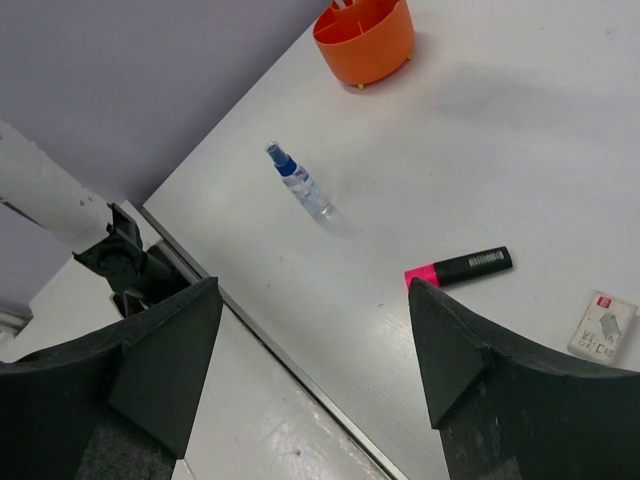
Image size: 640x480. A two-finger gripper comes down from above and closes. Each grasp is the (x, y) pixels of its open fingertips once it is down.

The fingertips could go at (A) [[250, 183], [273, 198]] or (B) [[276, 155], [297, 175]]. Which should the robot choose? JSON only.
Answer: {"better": "B", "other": "misses"}

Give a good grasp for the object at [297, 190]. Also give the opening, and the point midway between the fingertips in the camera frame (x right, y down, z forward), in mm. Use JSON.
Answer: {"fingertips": [[272, 177], [300, 155]], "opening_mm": 42, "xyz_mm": [-50, -83, 464]}

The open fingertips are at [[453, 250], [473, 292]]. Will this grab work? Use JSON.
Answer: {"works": true}

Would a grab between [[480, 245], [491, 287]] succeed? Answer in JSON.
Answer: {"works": true}

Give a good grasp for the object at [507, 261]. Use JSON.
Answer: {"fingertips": [[458, 252], [469, 291]]}

